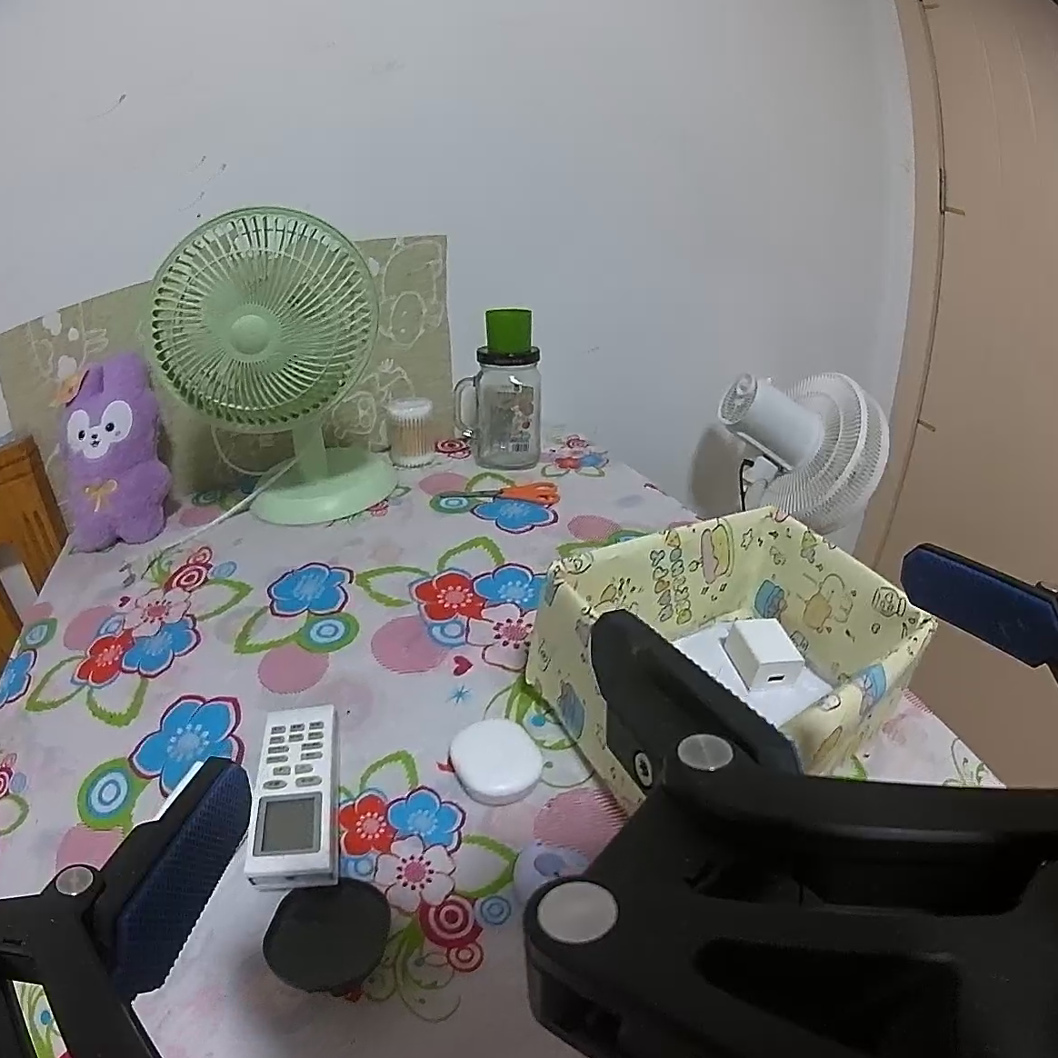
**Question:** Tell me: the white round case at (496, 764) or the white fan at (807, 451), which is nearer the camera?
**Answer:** Closer: the white round case

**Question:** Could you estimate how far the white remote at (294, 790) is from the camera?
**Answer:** The camera is 27.2 cm from the white remote at (294, 790).

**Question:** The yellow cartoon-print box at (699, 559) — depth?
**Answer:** It's about 34.1 cm away.

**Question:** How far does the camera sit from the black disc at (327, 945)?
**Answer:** It's about 20.5 cm away.

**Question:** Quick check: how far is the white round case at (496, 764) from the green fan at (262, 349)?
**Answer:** They're about 37.4 cm apart.

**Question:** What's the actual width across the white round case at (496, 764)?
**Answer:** Looks like 4.8 cm.

